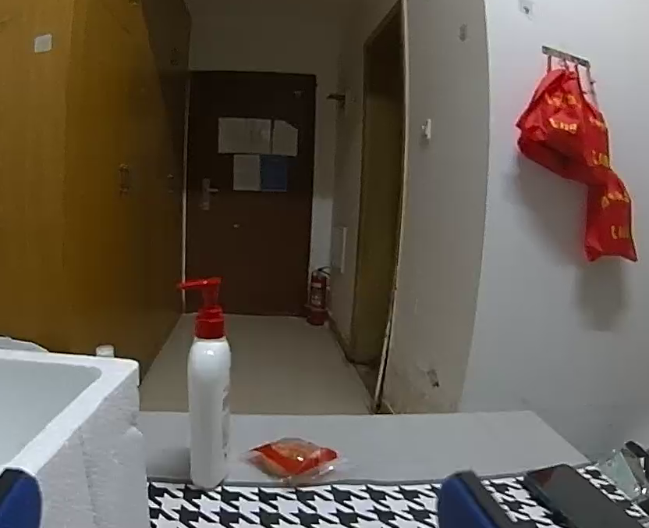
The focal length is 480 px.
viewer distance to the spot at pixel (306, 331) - 3.46 m
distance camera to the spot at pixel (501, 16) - 1.23 m
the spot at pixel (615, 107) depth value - 1.32 m
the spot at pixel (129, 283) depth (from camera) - 2.04 m
